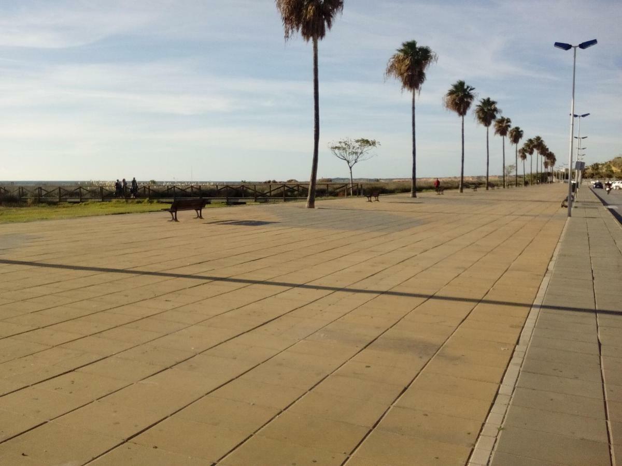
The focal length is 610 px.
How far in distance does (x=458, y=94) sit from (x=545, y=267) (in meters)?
48.9

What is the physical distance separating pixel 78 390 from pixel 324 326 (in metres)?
2.65

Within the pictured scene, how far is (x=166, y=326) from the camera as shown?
20.6 feet

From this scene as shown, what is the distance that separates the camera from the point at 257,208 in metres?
27.1

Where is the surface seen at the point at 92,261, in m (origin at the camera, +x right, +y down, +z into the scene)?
(-3.82, 0.50, 10.60)

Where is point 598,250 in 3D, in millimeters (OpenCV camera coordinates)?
(6236, 377, 13172)

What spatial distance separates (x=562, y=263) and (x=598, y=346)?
5.76 meters

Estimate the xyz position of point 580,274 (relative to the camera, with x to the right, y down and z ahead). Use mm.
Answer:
(4364, 675, 9820)

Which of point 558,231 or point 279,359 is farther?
point 558,231

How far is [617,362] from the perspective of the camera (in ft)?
17.0

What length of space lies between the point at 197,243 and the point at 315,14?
14986 mm

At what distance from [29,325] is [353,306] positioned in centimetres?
356

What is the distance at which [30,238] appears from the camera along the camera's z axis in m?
14.1

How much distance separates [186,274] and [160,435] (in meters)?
5.85

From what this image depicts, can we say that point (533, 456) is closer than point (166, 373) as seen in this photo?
Yes

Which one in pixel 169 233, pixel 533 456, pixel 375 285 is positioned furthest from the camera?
pixel 169 233

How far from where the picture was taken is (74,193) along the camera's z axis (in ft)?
142

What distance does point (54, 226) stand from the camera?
1769cm

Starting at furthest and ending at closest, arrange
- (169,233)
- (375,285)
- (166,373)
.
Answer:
1. (169,233)
2. (375,285)
3. (166,373)

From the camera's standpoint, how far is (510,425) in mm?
3842

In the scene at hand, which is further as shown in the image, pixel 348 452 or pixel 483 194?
pixel 483 194

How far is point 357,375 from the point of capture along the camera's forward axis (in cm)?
481

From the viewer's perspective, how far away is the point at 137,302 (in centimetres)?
736
